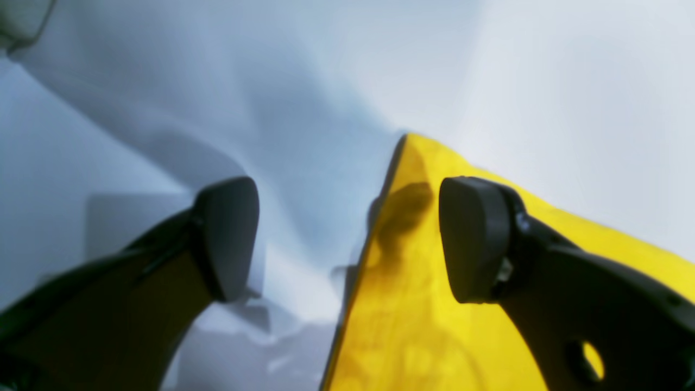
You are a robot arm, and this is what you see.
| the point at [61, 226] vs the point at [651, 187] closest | The point at [61, 226]. |
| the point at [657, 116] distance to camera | 0.16 metres. |
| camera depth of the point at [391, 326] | 0.13 metres. |
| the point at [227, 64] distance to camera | 0.14 metres. |
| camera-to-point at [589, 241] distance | 0.15 metres. |
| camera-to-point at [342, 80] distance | 0.14 metres. |
